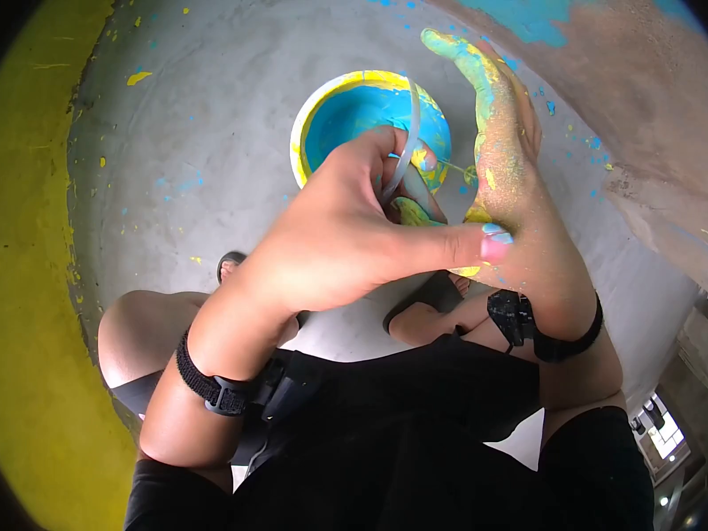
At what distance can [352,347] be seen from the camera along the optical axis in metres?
0.79

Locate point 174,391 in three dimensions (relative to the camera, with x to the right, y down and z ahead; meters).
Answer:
(-0.131, 0.091, 0.150)

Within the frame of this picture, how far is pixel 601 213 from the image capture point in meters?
0.62

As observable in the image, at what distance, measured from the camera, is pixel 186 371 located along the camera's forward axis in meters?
0.15

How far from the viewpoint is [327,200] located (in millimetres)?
132

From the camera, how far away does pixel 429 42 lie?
0.334 feet

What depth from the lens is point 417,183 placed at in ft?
0.57

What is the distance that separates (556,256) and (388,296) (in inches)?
22.85

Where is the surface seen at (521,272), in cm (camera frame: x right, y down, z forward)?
(9.8, 0.4, 13.8)

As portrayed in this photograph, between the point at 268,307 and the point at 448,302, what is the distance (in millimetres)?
605

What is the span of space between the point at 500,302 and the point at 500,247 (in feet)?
0.42

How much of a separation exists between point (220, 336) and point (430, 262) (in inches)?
4.70

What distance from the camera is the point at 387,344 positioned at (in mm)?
778

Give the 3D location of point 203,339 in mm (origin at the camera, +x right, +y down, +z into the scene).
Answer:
(-91, 44, 142)

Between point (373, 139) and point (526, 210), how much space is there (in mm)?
97

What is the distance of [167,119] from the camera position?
1.496 feet

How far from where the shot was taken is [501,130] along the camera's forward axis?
0.11 m
